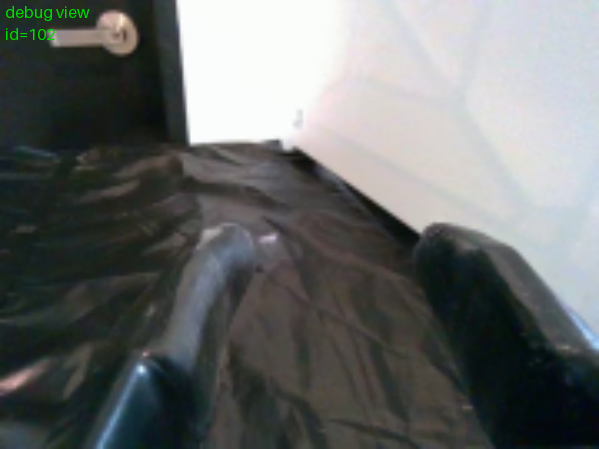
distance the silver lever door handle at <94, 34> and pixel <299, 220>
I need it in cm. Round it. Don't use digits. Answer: Forty centimetres.
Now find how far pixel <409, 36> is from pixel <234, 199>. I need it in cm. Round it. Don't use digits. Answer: Twenty-four centimetres.
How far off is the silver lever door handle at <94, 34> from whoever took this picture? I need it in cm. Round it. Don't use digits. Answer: Fifty-two centimetres.
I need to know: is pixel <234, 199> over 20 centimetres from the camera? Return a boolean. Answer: True
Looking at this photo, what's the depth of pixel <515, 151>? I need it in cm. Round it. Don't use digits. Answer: Twenty-seven centimetres.
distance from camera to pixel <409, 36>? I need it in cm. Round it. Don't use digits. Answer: Thirty-four centimetres.
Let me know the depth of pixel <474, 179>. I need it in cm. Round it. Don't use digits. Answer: Thirty centimetres.
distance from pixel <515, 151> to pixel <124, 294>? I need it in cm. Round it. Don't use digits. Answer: Thirty centimetres.
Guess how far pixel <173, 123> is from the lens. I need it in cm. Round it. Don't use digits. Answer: Fifty-seven centimetres.
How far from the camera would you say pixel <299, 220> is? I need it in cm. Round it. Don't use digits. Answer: Forty centimetres.
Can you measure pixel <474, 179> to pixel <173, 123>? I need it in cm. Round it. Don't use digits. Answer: Forty-five centimetres.
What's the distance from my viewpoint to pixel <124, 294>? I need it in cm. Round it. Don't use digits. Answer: Twenty-eight centimetres.
